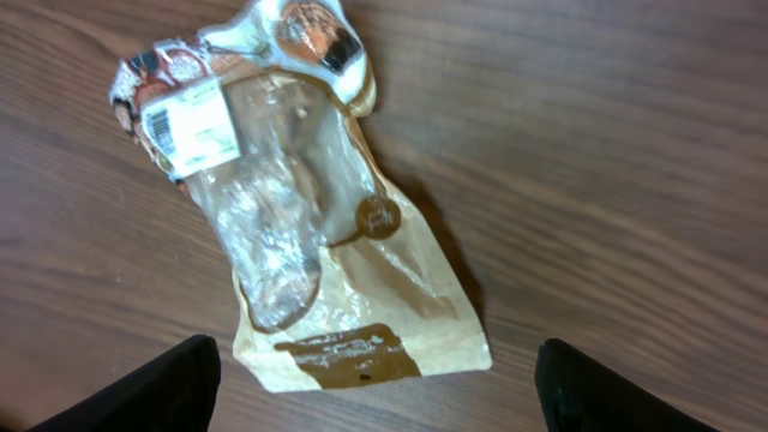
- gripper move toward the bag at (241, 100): 7 cm left; 4 cm up; 12 cm forward
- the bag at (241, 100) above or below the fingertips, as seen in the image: above
